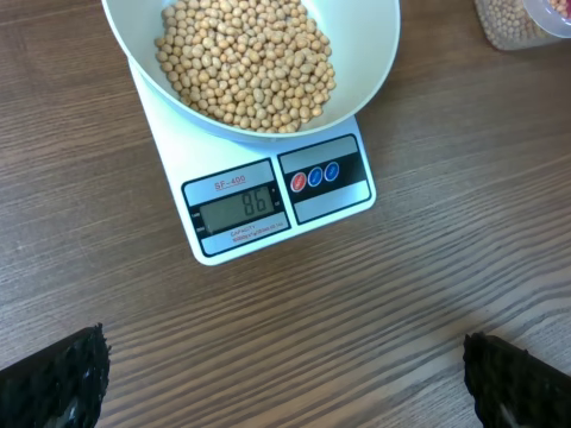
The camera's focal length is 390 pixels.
* **sideways and up-down fingertip shift to the bowl seen at (377,81) (mm; use signs: + is right and down):** 48, -43
* **sideways offset of the scale seen at (331,206) from fingertips (mm; count right as positive):** 28
* **depth at the bowl seen at (377,81) (mm):** 228
